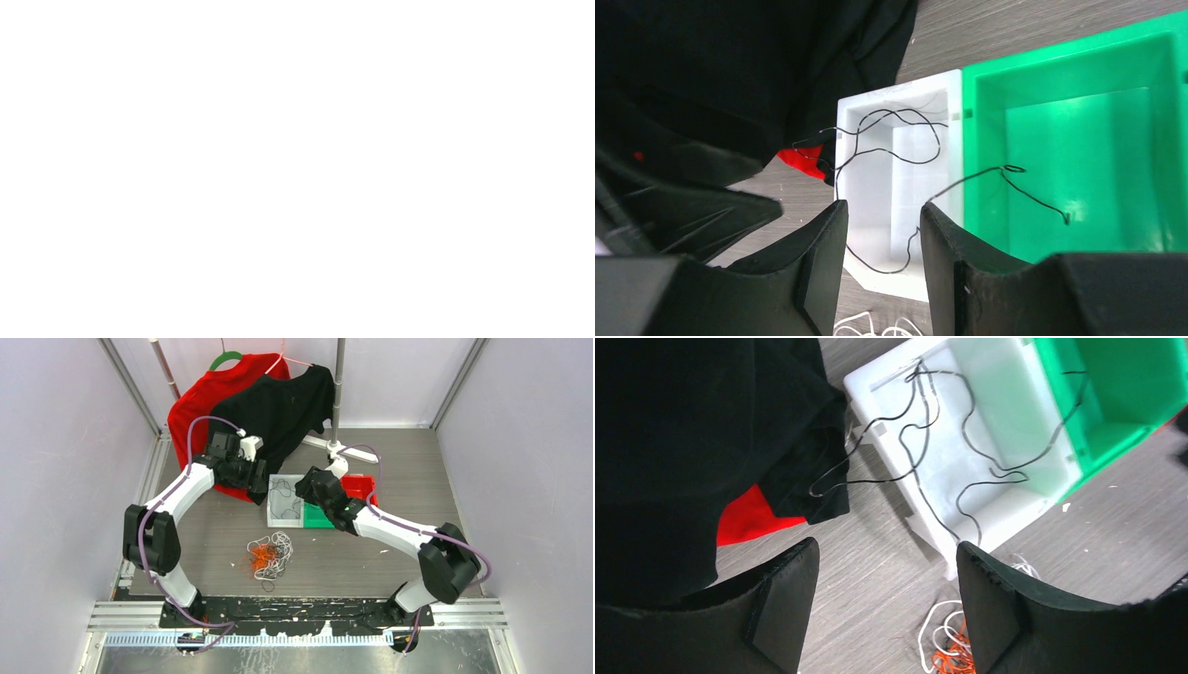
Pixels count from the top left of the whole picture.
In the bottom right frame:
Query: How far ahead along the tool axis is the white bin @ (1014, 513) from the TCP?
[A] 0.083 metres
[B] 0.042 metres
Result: A
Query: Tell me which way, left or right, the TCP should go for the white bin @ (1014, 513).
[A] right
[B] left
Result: A
